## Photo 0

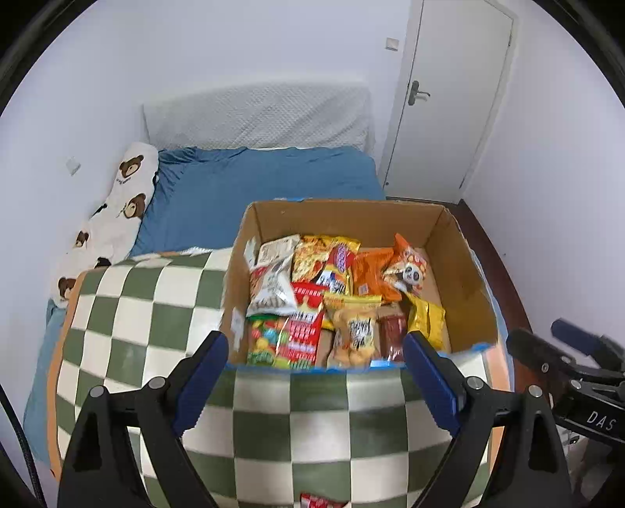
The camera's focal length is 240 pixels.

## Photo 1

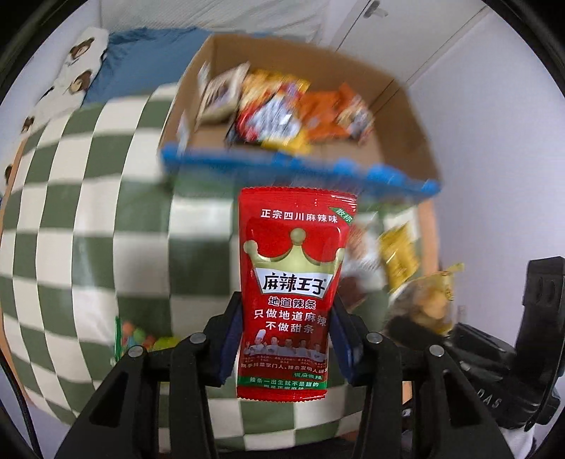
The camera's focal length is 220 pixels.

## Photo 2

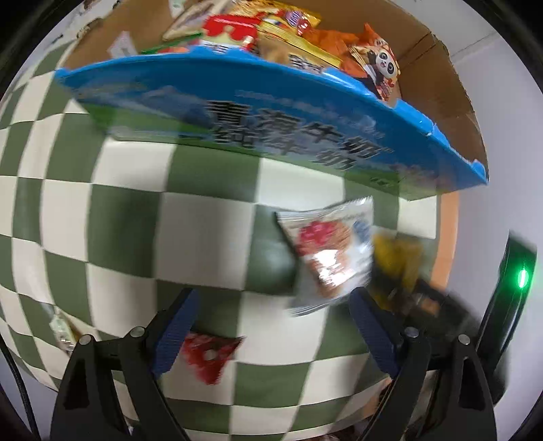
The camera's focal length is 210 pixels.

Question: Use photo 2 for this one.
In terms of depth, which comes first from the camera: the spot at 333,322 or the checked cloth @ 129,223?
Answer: checked cloth @ 129,223

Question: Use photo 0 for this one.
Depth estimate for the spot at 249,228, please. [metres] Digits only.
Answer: 0.344

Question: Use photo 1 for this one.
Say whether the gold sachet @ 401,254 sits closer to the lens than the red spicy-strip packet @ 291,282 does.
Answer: no

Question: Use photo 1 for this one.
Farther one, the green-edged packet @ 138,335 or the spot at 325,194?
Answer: green-edged packet @ 138,335

